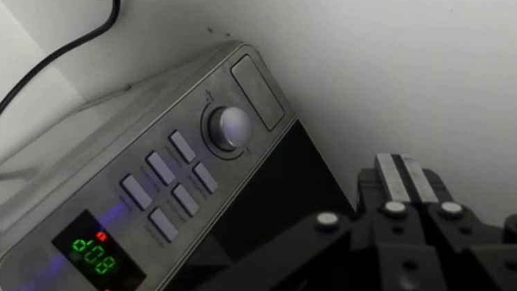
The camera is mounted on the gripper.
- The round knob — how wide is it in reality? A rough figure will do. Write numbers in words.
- three centimetres
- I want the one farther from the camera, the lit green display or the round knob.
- the round knob
